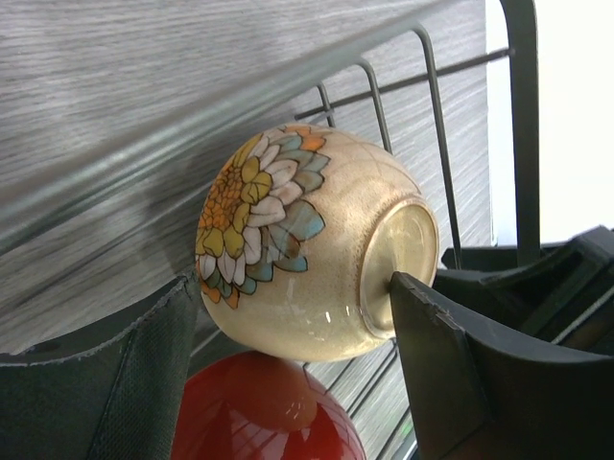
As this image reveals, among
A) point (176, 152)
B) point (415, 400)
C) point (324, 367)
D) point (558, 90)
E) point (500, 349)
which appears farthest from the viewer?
point (558, 90)

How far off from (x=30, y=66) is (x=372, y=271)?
0.446ft

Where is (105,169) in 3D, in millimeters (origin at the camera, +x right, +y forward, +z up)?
(-80, 147, 25)

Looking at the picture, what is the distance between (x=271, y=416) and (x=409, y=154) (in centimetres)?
23.0

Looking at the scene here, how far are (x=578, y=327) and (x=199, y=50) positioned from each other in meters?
0.185

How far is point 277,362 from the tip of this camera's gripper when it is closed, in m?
0.044

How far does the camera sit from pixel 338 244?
122mm

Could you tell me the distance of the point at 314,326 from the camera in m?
0.127

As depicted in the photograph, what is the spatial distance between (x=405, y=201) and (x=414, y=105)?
7.67 inches

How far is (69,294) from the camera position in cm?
14.4

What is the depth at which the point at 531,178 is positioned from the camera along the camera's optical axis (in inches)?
5.92

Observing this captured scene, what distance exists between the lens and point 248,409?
0.143m

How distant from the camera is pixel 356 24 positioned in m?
0.238

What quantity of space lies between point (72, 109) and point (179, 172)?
0.154 feet

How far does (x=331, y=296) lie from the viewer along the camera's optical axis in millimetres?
124

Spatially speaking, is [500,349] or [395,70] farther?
[395,70]

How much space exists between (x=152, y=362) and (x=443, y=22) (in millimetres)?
340

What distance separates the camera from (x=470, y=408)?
0.079 metres

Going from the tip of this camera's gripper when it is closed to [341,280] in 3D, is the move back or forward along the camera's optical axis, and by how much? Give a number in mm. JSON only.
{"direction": "back", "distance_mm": 27}

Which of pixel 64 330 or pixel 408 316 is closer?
pixel 408 316

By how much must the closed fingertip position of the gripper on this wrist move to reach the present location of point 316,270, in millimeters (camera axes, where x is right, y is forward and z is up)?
(6, -27, 6)

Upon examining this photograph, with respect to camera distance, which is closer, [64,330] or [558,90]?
[64,330]

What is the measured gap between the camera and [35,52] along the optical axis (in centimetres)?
12.7

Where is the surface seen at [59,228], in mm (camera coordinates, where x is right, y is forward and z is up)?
(-92, 138, 1)

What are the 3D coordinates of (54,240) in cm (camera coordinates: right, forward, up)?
(-9.4, 13.8, -0.3)

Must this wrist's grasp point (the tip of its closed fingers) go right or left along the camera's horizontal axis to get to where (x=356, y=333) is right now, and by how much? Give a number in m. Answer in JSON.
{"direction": "right", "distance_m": 0.020}

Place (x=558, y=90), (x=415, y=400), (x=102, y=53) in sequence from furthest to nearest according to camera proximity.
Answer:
1. (x=558, y=90)
2. (x=102, y=53)
3. (x=415, y=400)
